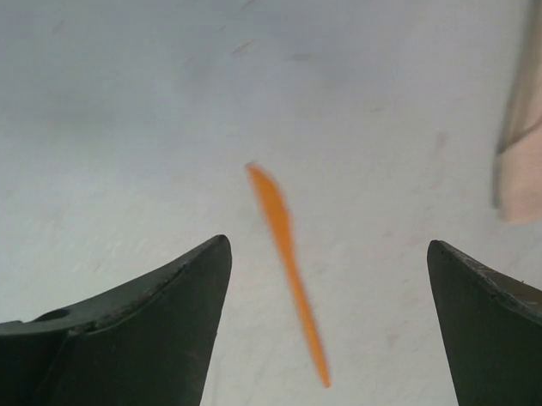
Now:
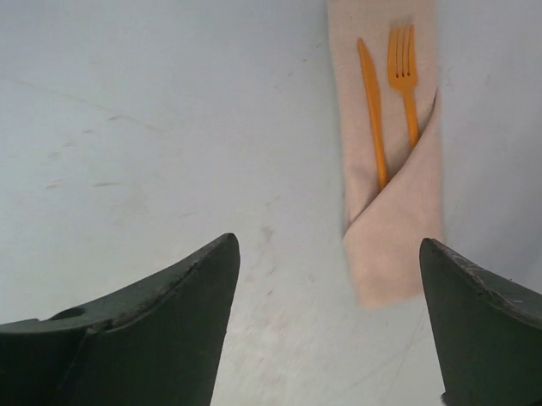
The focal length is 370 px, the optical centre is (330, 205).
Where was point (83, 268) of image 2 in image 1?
[270, 162]
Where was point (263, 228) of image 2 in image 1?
[446, 129]
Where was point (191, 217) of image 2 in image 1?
[389, 107]
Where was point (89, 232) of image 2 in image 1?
[284, 113]
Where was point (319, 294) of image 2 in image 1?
[470, 207]
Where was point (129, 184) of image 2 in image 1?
[338, 53]
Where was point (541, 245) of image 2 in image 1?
out of view
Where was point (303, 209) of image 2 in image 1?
[482, 112]
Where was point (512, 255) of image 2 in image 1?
out of view
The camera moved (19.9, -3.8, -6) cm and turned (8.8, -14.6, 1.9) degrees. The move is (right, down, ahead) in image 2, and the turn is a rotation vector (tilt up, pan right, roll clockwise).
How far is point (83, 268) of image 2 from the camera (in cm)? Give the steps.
Same point in image 1: (270, 162)
Lens distortion: small
Corrected for the turn = (270, 162) rotated by (-8.8, 14.6, -1.9) degrees = (365, 220)
Parallax in x = 365 − 83 = 282 px
Pixels from centre = 365 − 330 = 35 px
Depth = (focal length × move right − pixels from centre × move ahead) / parallax = (370 × 19.9 − 35 × (-6)) / 282 = (7363 − (-210)) / 282 = 7573 / 282 = 26.9 cm
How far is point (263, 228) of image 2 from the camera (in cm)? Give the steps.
Same point in image 1: (446, 129)
Lens distortion: small
Corrected for the turn = (446, 129) rotated by (-8.8, 14.6, -1.9) degrees = (555, 176)
Parallax in x = 555 − 263 = 292 px
Pixels from centre = 555 − 330 = 225 px
Depth = (focal length × move right − pixels from centre × move ahead) / parallax = (370 × 19.9 − 225 × (-6)) / 292 = (7363 − (-1350)) / 292 = 8713 / 292 = 29.8 cm
